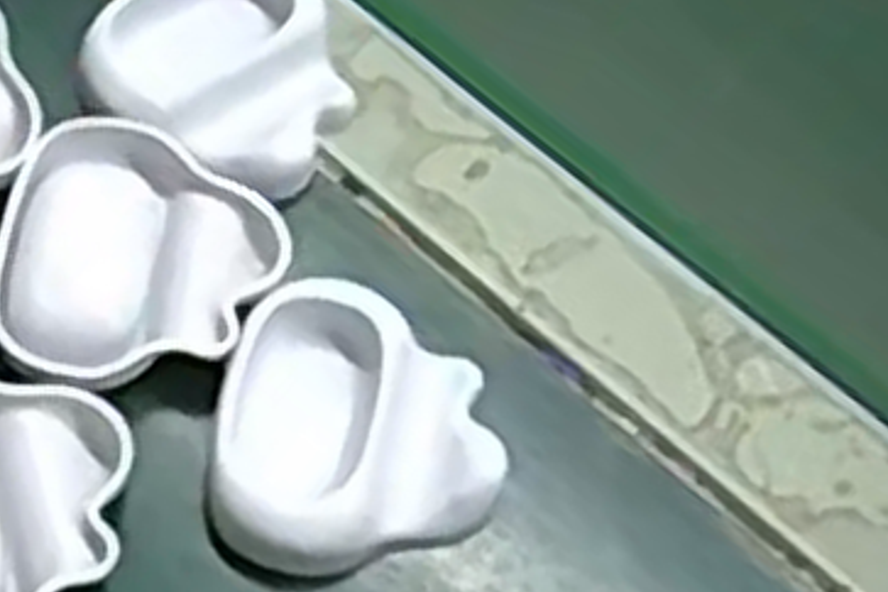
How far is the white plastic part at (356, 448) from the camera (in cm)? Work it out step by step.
Edge pixels: (208, 452), (507, 452)
Actual size ≈ 6.4 cm
Apparent size = 507 - 208 = 299 px
Focal length ≈ 1740 px
Distance from the camera = focal length * actual size / apparent size = 1740 * 6.4 / 299 = 37.2 cm
